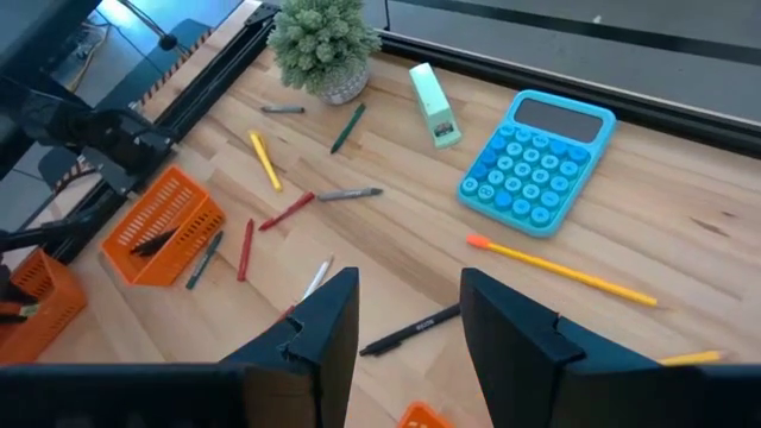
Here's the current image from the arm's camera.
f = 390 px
How much further along its pointing direction must the tool tip go to reach the level of the blue calculator seen at (541, 163)? (Unit: centimeters) Use a full sentence. -> For the fingertips to be even with the blue calculator seen at (541, 163), the arm must advance 29.2cm.
Left or right: where is the blue calculator seen at (541, 163) relative to the jaws? Use a full sentence. -> With the gripper as reference, the blue calculator seen at (541, 163) sits to the right.
